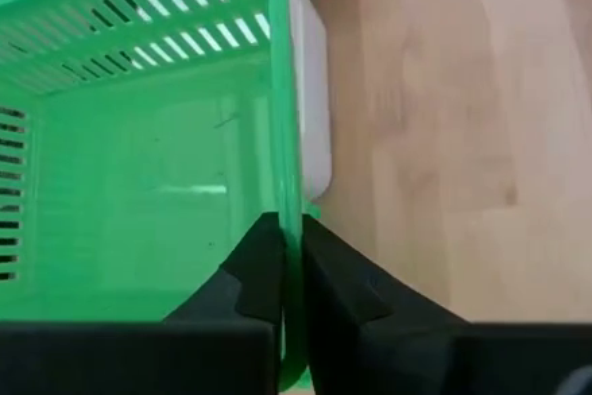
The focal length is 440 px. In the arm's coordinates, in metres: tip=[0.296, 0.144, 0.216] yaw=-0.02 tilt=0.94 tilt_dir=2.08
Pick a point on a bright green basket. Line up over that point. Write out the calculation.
Bright green basket: pixel (88, 154)
Going straight down, the gripper lands at: (468, 310)
Offset right in the picture ≈ -0.108 m
Offset up in the picture ≈ 0.057 m
Picture right, in the arm's axes = (cos(yaw), sin(yaw)) = (cos(-0.02), sin(-0.02)) = (1.000, -0.020)
Picture up, in the arm's axes = (-sin(yaw), cos(yaw)) = (0.020, 1.000)
Move = offset right × picture right + offset up × picture up = -0.108 × (1.000, -0.020) + 0.057 × (0.020, 1.000) = (-0.107, 0.059) m
Goal = tip + move = (0.296, 0.144) + (-0.107, 0.059) = (0.189, 0.203) m
Length of the move = √((-0.107)² + 0.059²) = 0.122 m
Lined up already (within 0.02 m)? 0.122 ≥ 0.02, so no
